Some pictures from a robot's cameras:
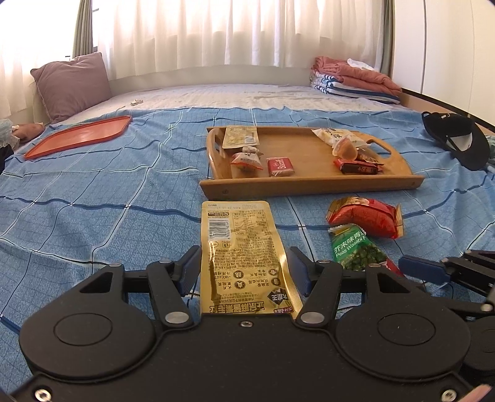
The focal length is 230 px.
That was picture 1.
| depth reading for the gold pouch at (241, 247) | 16.4 cm. |
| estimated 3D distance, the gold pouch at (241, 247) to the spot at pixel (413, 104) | 161.4 cm. |
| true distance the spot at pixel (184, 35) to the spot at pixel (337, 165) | 153.0 cm. |
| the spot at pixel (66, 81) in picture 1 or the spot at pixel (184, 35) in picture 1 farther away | The spot at pixel (184, 35) in picture 1. |
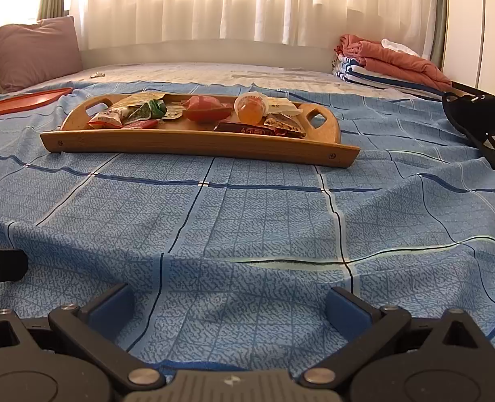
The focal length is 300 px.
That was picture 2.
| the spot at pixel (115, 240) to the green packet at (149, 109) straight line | 26.5 cm. |
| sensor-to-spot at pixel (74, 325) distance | 7.0 cm. |
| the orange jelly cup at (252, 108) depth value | 39.8 cm. |
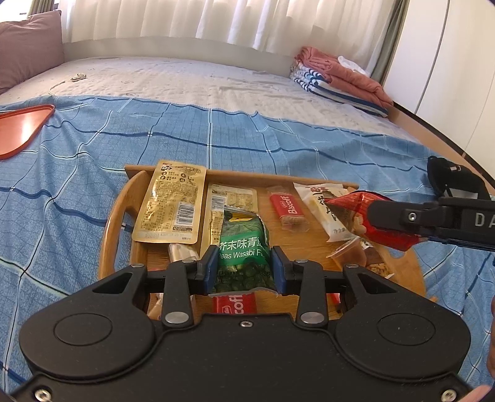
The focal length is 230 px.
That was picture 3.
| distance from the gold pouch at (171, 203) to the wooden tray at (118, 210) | 6.2 cm. |
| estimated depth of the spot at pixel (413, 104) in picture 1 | 114.6 cm. |
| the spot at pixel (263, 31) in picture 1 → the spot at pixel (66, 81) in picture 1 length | 132.5 cm. |
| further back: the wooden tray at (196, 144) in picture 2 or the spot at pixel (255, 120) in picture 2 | The spot at pixel (255, 120) in picture 2. |
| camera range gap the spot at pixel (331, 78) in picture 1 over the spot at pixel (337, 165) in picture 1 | 88.6 cm. |
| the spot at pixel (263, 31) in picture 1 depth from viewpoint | 132.0 cm. |
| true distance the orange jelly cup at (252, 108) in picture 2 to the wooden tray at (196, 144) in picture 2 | 12.2 cm. |
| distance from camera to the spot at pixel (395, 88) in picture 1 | 118.7 cm. |
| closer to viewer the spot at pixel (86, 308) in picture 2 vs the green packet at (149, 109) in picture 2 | The spot at pixel (86, 308) in picture 2. |
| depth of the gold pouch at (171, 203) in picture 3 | 24.0 cm. |
